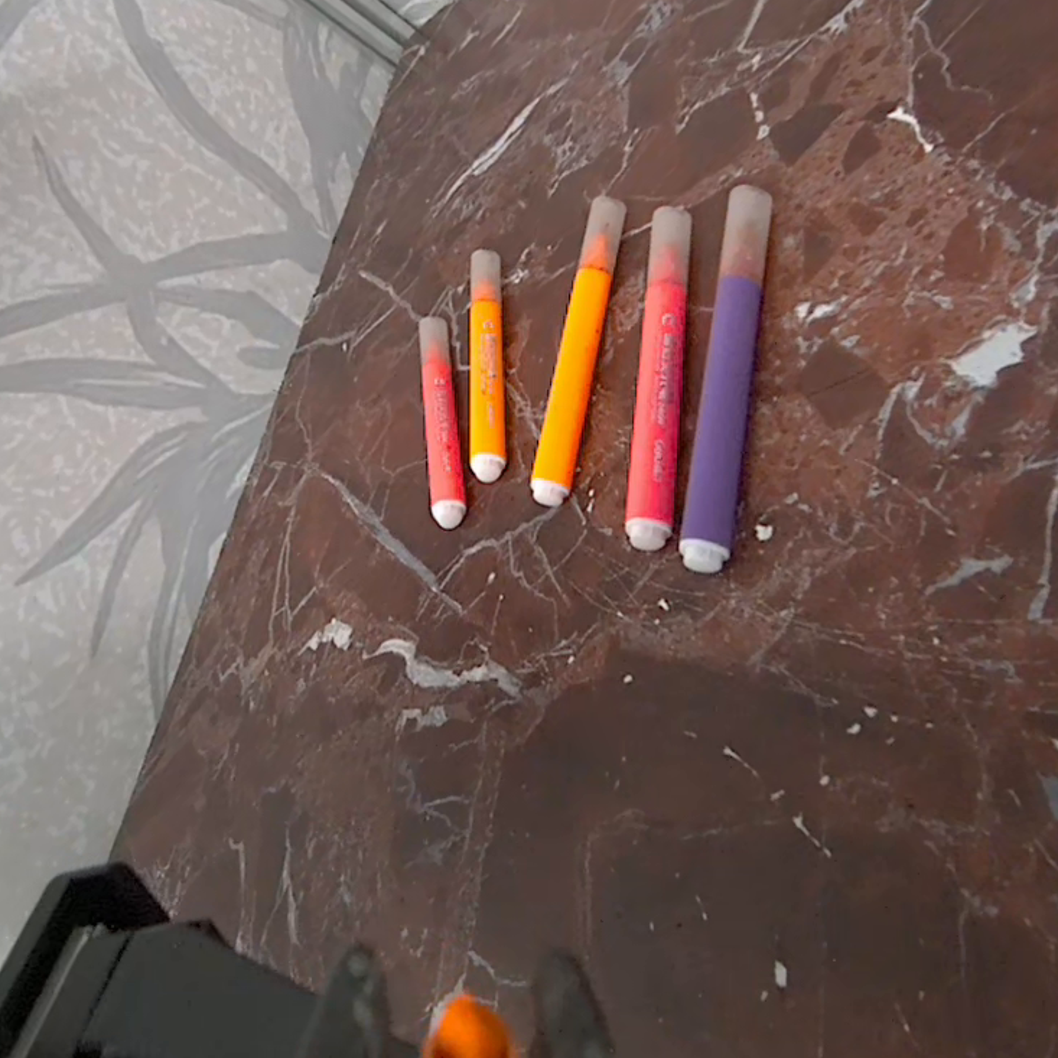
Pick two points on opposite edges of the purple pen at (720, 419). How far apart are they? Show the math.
Real size ≈ 13.4 cm
Edges: (703, 571), (748, 186)
Size in pixels = sqrt((748 - 703)^2 + (571 - 186)^2) = 388 px
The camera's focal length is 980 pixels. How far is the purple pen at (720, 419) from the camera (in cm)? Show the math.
Depth = focal length * real size / size in pixels = 980 * 13.4 / 388 = 33.8 cm
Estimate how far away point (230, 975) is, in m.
0.139
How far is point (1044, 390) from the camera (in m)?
0.244
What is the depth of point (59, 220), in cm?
72.2
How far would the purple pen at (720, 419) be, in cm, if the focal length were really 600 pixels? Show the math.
Depth = focal length * real size / size in pixels = 600 * 13.4 / 388 = 20.7 cm
